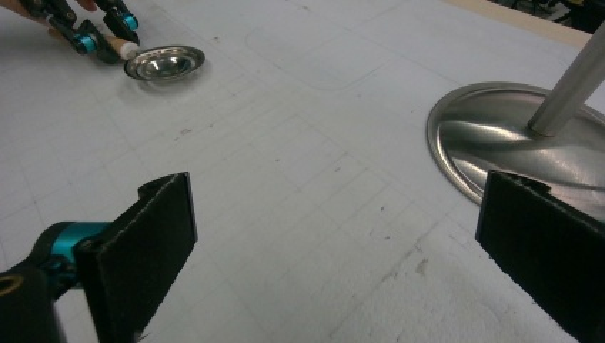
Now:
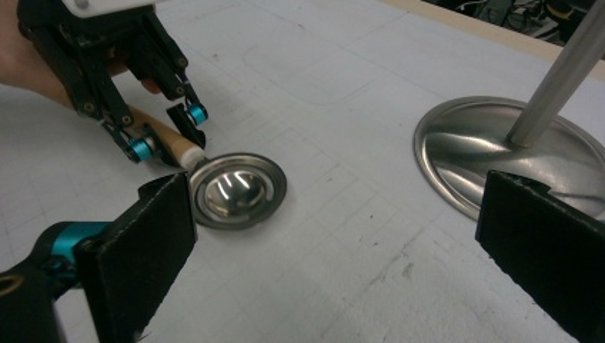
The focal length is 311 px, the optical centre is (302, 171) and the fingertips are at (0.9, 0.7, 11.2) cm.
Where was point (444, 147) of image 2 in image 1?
[460, 136]
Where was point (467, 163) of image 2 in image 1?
[484, 153]
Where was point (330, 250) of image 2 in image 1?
[338, 244]
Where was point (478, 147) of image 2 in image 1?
[497, 136]
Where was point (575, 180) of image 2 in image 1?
[602, 172]
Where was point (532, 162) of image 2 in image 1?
[556, 152]
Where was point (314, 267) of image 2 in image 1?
[322, 263]
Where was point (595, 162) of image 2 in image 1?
out of view
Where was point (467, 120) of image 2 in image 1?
[484, 107]
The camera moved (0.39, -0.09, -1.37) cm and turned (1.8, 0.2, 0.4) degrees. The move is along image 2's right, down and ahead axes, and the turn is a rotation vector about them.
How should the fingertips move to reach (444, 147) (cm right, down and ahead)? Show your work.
Same point in image 1: (460, 136)
Lens distortion: small
Corrected for the turn = (460, 136) rotated by (-1.8, -0.2, -0.4) degrees = (458, 145)
Shift in x = 458 - 444 = 14 px
Pixels from centre = 458 - 302 = 156 px
Depth = (focal length * move right - pixels from centre * move ahead) / shift = (311 * 0.39 - 156 * (-1.37)) / 14 = (121.29 - (-213.72)) / 14 = 335.01 / 14 = 23.9 cm
Right of the camera = (x - centre x) * depth / focal length = (444 - 302) * 23.9 / 311 = 10.9 cm
Down from the camera = (y - centre y) * depth / focal length = (147 - 171) * 23.9 / 311 = -1.8 cm
From the fingertips = (right, down, depth) - fingertips = (10.9, -1.8, 23.9) - (0.9, 0.7, 11.2) = (10.0, -2.5, 12.7) cm
Would closing now pinch that exact spot? no
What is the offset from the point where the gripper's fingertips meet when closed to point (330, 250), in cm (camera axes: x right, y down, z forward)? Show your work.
Same point in image 1: (338, 244)
Lens distortion: small
Corrected for the turn = (338, 244) rotated by (-1.8, -0.2, -0.4) degrees = (338, 254)
Shift in x = 338 - 330 = 8 px, too small to triangulate
Depth by eye ~ 19.9 cm
Right of the camera = (x - centre x) * depth / focal length = (330 - 302) * 19.9 / 311 = 1.8 cm
Down from the camera = (y - centre y) * depth / focal length = (250 - 171) * 19.9 / 311 = 5.1 cm
From the fingertips = (right, down, depth) - fingertips = (1.8, 5.1, 19.9) - (0.9, 0.7, 11.2) = (0.9, 4.4, 8.7) cm
Would closing now pinch that exact spot? no
